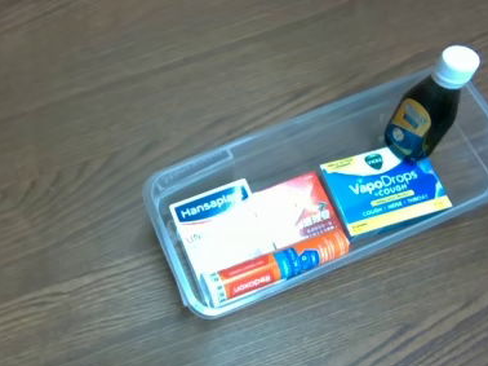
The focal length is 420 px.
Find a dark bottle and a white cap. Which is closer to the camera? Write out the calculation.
Dark bottle: at (422, 120), depth: about 38.5 cm
White cap: at (457, 65), depth: about 33.9 cm
Comparison: 33.9 < 38.5
Closer: white cap
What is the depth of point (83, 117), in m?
0.49
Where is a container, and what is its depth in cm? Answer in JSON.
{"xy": [480, 163], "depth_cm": 39.3}
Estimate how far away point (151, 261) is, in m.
0.44
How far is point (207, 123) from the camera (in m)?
0.48
